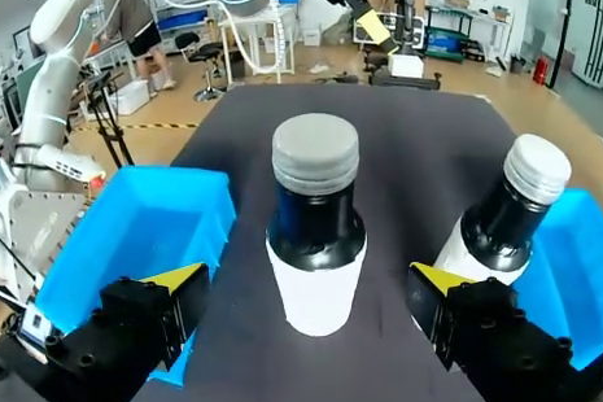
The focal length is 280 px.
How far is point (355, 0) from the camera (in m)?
0.29
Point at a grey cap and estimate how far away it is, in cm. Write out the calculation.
Position in the image: (314, 144)
Endpoints: (272, 154), (358, 154)
Size in pixels = 358 - 272 = 86 px
Actual size ~ 3.6 cm
Depth = focal length * actual size / size in pixels = 280 * 3.6 / 86 = 11.7 cm
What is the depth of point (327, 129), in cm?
12.1
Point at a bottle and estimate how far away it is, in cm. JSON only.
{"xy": [317, 239], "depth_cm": 13.7}
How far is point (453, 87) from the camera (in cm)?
255.6
